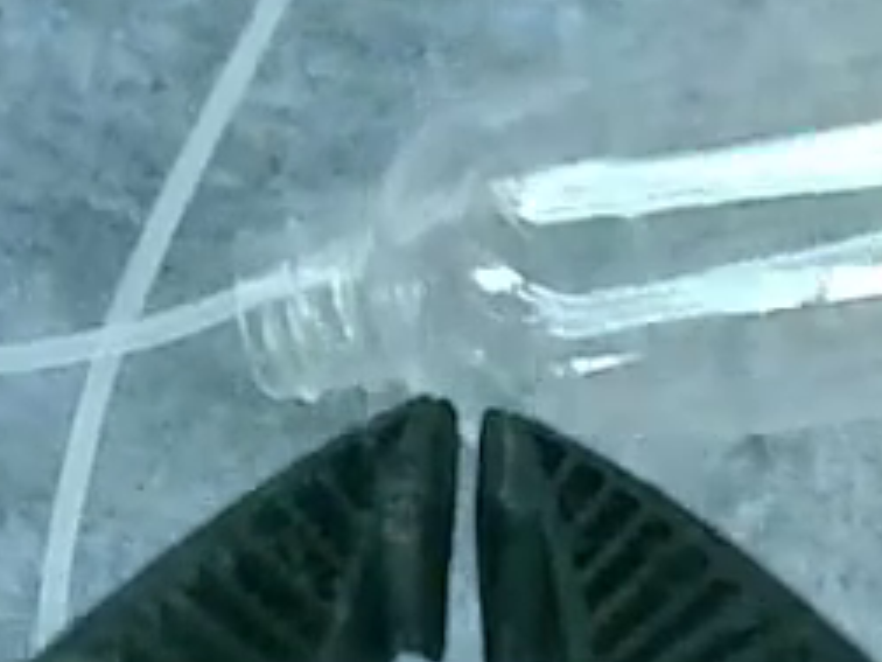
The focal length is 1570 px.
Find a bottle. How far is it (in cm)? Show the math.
Pixel: (789, 225)
Edge pixels: (775, 22), (827, 421)
Apparent size = sqrt((827 - 775)^2 + (421 - 22)^2) = 402 px
Physical size ≈ 4.8 cm
Distance = focal length * physical size / apparent size = 1570 * 4.8 / 402 = 18.7 cm
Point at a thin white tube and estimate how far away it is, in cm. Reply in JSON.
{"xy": [229, 92], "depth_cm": 18.9}
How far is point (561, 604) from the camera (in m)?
0.11
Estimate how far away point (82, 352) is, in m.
0.19
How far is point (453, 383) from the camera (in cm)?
18.8
